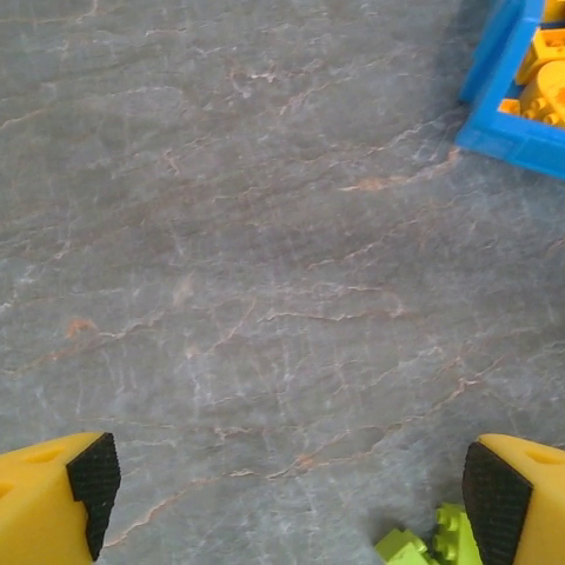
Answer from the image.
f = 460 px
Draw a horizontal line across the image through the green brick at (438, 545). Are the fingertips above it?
Yes.
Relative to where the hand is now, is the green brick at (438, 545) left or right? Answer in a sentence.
Relative to the gripper, the green brick at (438, 545) is on the right.
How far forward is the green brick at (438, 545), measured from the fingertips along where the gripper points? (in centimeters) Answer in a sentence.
Depth-wise, along the approach, the green brick at (438, 545) lies in front of the fingers by 11.6 centimeters.
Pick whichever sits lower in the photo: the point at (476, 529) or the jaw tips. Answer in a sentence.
The point at (476, 529) is lower in the photo.
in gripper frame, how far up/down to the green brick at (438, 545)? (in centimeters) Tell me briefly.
Go 19.5 centimeters down.
